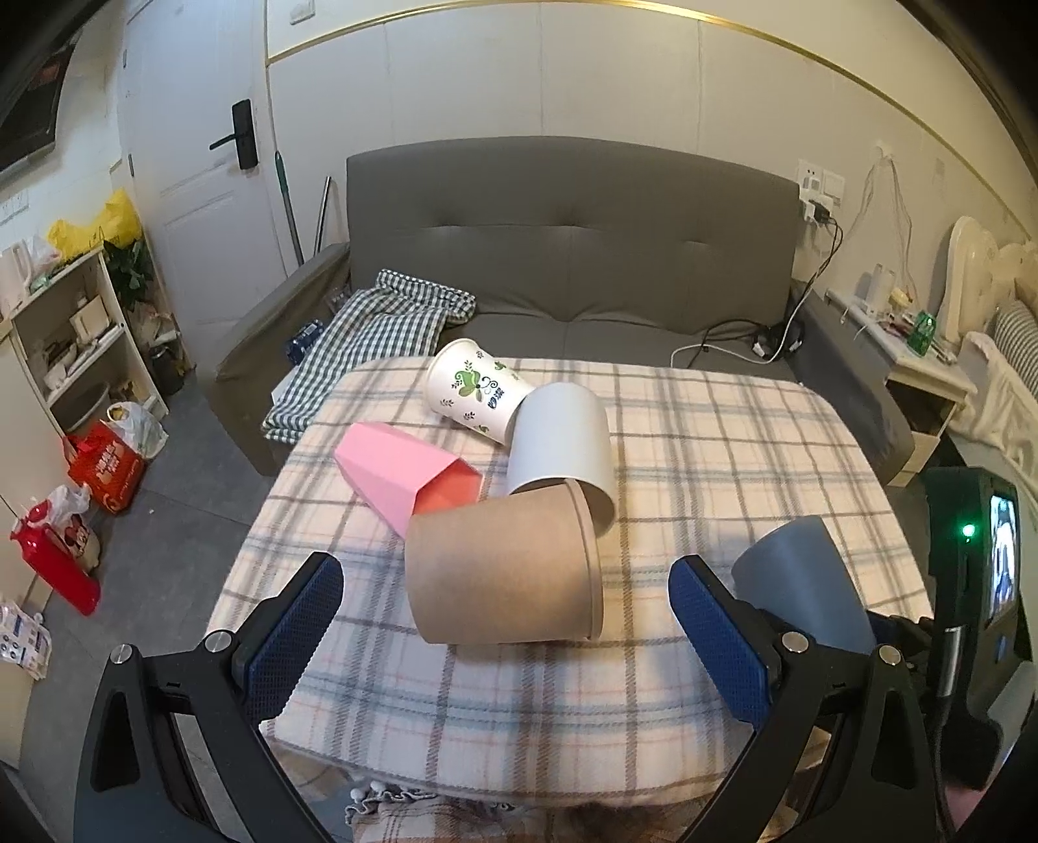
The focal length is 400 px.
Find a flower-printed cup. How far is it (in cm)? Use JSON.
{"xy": [474, 389], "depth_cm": 30.3}
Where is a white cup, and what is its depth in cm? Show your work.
Pixel: (565, 441)
Edge pixels: (510, 448), (613, 460)
Apparent size = √((613 - 510)² + (460 - 448)²) = 104 px
Real size ≈ 6.6 cm
Depth = focal length · real size / apparent size = 400 · 6.6 / 104 = 25.4 cm
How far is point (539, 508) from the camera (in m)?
0.19
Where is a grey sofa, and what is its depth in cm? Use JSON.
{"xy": [571, 259], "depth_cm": 85.7}
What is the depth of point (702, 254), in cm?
78.1
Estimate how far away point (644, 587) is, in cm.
23.5
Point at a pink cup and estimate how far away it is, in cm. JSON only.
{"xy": [403, 467], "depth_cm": 23.9}
